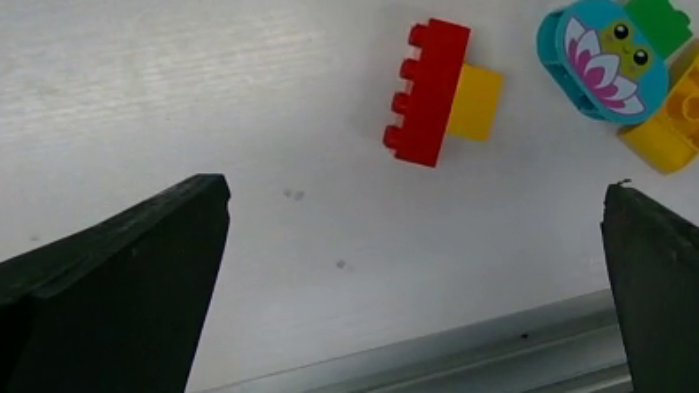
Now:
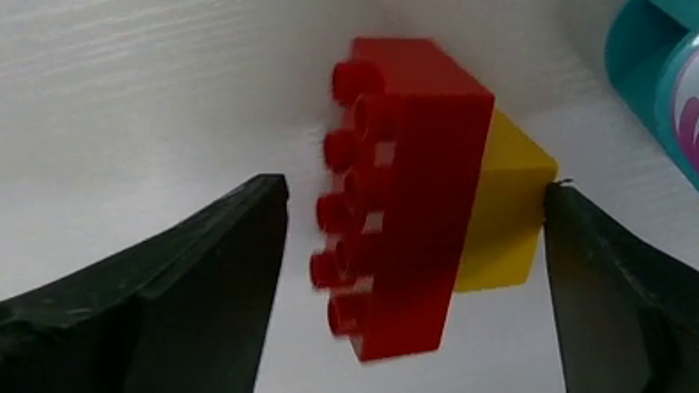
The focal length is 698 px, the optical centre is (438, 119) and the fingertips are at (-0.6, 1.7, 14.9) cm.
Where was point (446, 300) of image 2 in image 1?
[441, 136]
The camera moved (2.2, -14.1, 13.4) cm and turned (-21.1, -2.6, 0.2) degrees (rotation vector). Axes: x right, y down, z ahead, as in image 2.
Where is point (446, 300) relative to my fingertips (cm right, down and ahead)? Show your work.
Match in image 1: (441, 136)
Lens distortion: small
Without the rotation = (441, 136) rotated by (21.1, 2.6, -0.2) degrees = (474, -131)
Shift in y = -131 - 300 = -431 px
Pixels from centre = -131 - 119 = -250 px
Depth = (focal length × move down - pixels from centre × move ahead) / shift = (698 × (-14.1) - (-250) × 13.4) / (-431) = (-9841.8 - (-3350)) / (-431) = -6491.8 / (-431) = 15.1 cm
Right of the camera = (x - centre x) × depth / focal length = (446 - 438) × 15.1 / 698 = 0.2 cm
Down from the camera = (y - centre y) × depth / focal length = (300 - 119) × 15.1 / 698 = 3.9 cm
From the fingertips = (right, down, depth) - fingertips = (0.2, 3.9, 15.1) - (-0.6, 1.7, 14.9) = (0.8, 2.2, 0.2) cm
Would closing now pinch that exact spot? maybe
